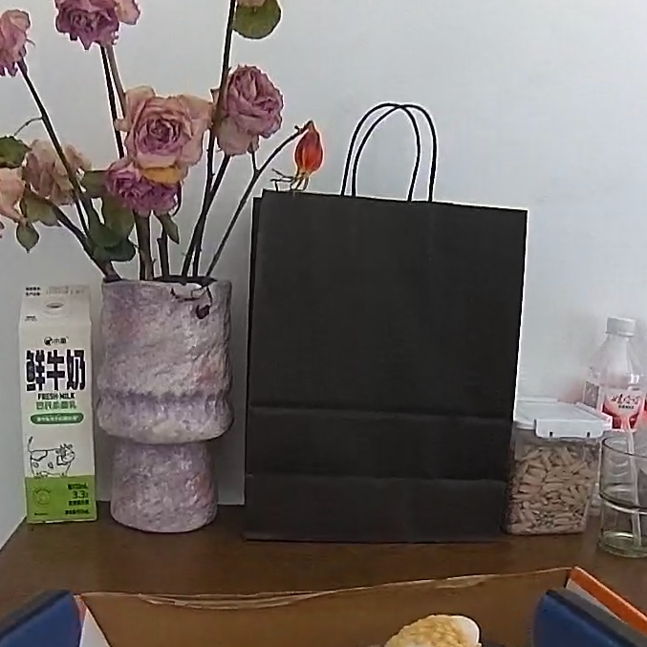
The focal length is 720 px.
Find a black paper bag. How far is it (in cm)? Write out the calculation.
Position in the image: (385, 307)
Edges: (249, 318), (519, 327)
Apparent size = √((519 − 249)² + (327 − 318)²) = 270 px
True size ≈ 25.2 cm
Distance = focal length × true size / apparent size = 720 × 25.2 / 270 = 67.2 cm
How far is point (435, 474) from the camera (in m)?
0.680
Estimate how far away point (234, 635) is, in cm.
42.0
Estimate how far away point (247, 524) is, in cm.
67.4
